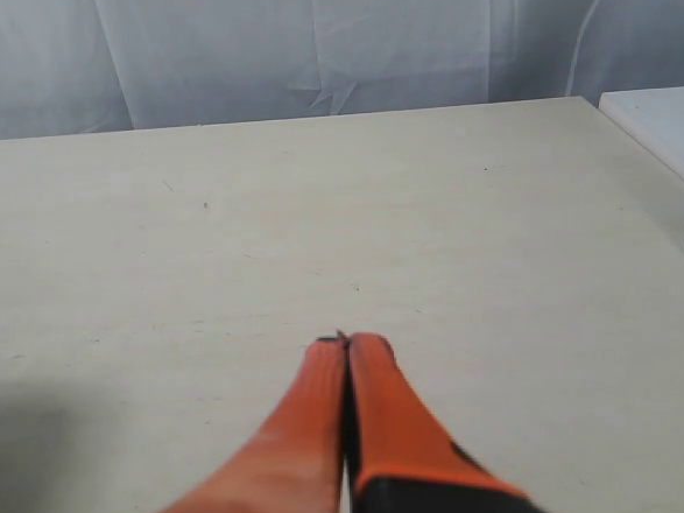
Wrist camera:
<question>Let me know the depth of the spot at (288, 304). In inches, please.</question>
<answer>16.5 inches.</answer>
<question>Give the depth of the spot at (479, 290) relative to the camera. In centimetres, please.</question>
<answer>42.4 centimetres.</answer>
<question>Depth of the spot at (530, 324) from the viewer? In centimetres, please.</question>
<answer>39.4 centimetres.</answer>
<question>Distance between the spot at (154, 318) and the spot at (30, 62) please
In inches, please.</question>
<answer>17.6 inches.</answer>
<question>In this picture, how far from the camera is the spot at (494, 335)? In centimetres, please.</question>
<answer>38.8 centimetres.</answer>
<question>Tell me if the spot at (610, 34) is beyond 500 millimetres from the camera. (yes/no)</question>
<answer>Yes.</answer>
